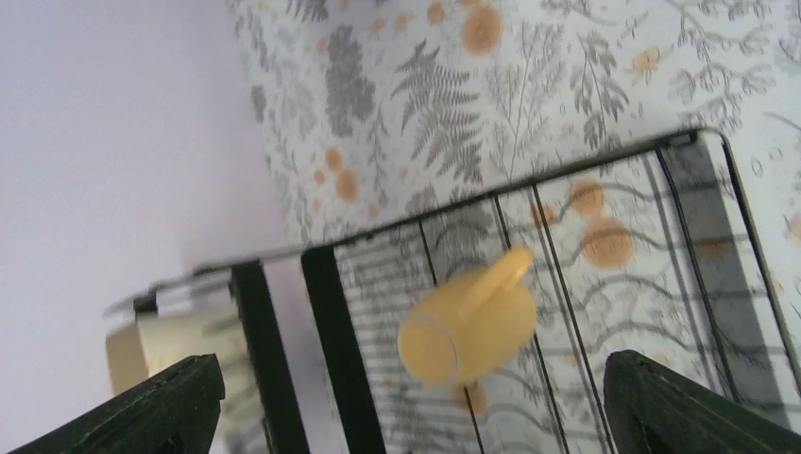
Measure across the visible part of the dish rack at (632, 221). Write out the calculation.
Real size ≈ 41.6 cm
Opposite edges: (330, 373), (767, 274)
Apparent size = sqrt((767 - 330)^2 + (373 - 274)^2) = 448 px
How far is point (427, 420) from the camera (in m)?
0.479
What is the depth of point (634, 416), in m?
0.081
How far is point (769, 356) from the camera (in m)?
0.266
